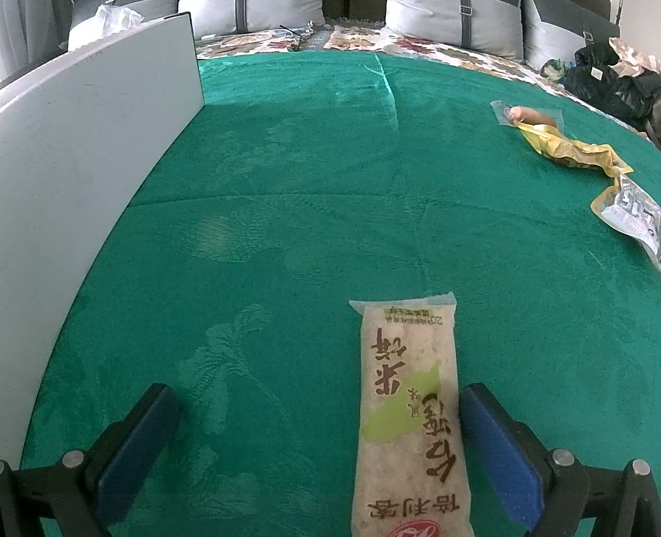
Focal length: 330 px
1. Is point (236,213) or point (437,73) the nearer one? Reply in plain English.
Closer: point (236,213)
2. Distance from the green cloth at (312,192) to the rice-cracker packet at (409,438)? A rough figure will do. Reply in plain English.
About 0.13 meters, straight-line.
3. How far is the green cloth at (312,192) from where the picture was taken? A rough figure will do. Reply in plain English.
Maybe 0.18 meters.
